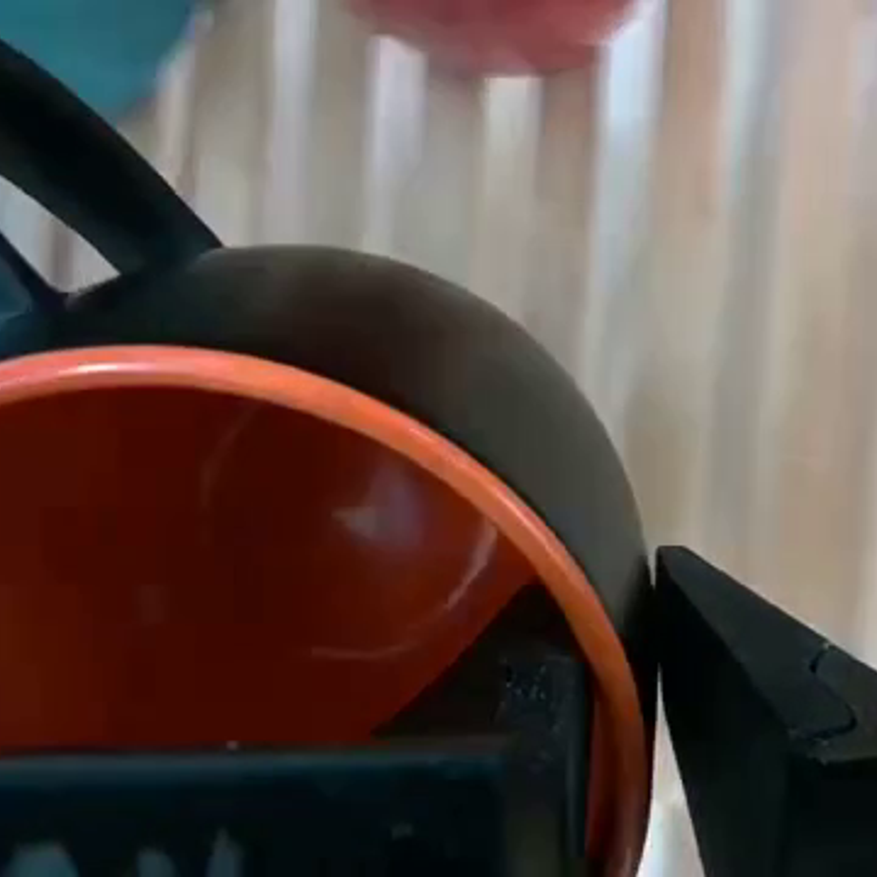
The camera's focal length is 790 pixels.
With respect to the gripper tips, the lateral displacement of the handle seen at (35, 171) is 6.9 centimetres to the left.
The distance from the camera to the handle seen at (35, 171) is 8.9 centimetres.
